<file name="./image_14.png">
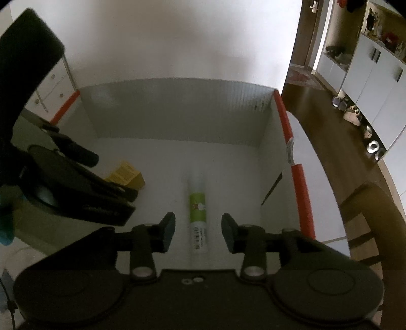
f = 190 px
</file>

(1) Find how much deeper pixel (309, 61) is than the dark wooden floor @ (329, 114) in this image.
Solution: 0.490 m
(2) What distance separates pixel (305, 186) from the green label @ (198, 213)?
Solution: 0.123 m
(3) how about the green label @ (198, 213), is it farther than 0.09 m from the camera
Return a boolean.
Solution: true
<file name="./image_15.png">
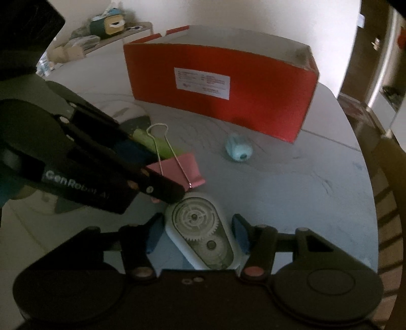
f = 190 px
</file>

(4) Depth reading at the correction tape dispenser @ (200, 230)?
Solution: 0.135 m
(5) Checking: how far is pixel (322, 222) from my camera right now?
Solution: 0.162 m
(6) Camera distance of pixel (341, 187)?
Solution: 0.187 m
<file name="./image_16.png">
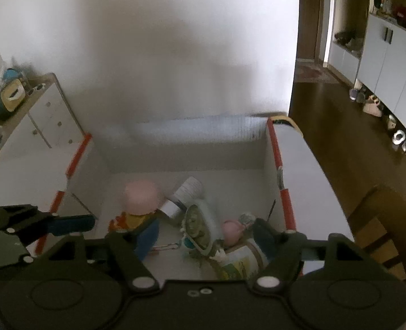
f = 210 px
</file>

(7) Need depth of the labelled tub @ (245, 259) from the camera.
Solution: 0.207 m
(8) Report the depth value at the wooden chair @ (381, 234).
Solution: 0.286 m
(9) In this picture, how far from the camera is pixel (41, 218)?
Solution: 0.141 m
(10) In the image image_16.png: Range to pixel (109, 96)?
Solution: 1.056 m
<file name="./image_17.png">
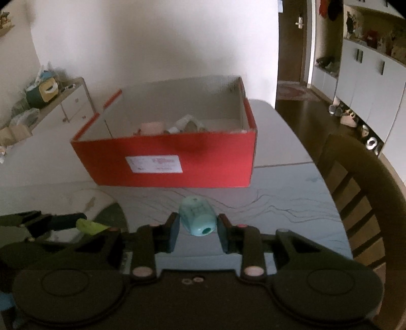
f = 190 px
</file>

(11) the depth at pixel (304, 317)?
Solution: 0.033 m
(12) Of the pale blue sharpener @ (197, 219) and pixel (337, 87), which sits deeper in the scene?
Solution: pixel (337, 87)
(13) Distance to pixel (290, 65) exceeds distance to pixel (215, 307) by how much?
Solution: 2.268 m
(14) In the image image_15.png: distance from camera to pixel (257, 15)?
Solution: 0.756 m
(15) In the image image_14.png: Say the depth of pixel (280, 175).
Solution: 0.174 m
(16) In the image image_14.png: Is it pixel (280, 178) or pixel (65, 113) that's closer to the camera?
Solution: pixel (280, 178)
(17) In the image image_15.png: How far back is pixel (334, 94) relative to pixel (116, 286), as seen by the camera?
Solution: 0.864 m
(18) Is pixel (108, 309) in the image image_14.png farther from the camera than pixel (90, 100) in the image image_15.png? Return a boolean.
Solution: false
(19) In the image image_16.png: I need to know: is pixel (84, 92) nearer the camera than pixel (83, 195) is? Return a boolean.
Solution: false
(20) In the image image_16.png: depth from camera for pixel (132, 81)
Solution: 1.009 m
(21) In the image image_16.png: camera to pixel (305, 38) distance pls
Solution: 2.168 m
